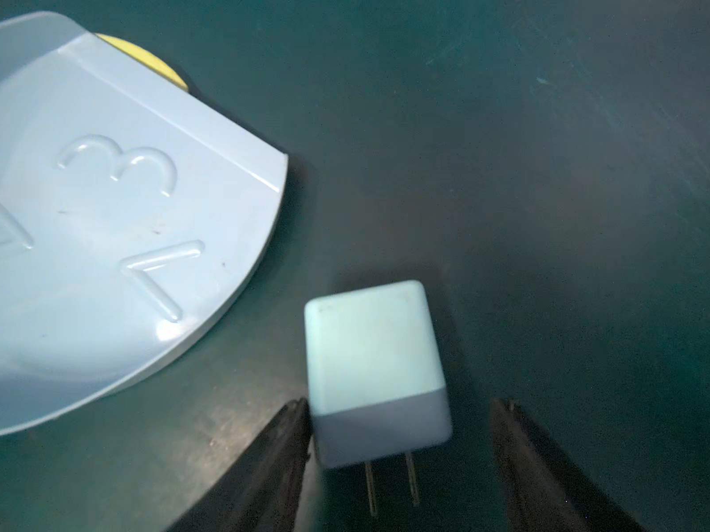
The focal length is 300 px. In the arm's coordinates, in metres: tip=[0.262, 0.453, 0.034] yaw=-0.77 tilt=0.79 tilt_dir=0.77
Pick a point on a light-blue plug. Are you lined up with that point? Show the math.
Light-blue plug: at (372, 365)
Going straight down, the gripper lands at: (407, 430)
Gap right in the image ≈ -0.011 m
Gap up in the image ≈ 0.019 m
Image right, in the arm's axes = (cos(yaw), sin(yaw)) = (cos(-0.77), sin(-0.77)) = (0.718, -0.696)
Image up, in the arm's axes = (-sin(yaw), cos(yaw)) = (0.696, 0.718)
Move = gap right × image right + gap up × image up = -0.011 × (0.718, -0.696) + 0.019 × (0.696, 0.718) = (0.005, 0.021) m
New position = tip + move = (0.262, 0.453) + (0.005, 0.021) = (0.267, 0.474) m
Distance to move = √(0.005² + 0.021²) = 0.022 m
Lined up (within 0.02 m)? 0.022 ≥ 0.02, so no
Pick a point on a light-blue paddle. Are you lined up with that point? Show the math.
Light-blue paddle: at (106, 230)
Going straight down, the gripper lands at: (407, 430)
Gap right in the image ≈ -0.123 m
Gap up in the image ≈ 0.066 m
Image right, in the arm's axes = (cos(yaw), sin(yaw)) = (cos(-0.77), sin(-0.77)) = (0.718, -0.696)
Image up, in the arm's axes = (-sin(yaw), cos(yaw)) = (0.696, 0.718)
Move = gap right × image right + gap up × image up = -0.123 × (0.718, -0.696) + 0.066 × (0.696, 0.718) = (-0.042, 0.133) m
New position = tip + move = (0.262, 0.453) + (-0.042, 0.133) = (0.220, 0.586) m
Distance to move = √((-0.042)² + 0.133²) = 0.139 m
Lined up (within 0.02 m)? 0.139 ≥ 0.02, so no
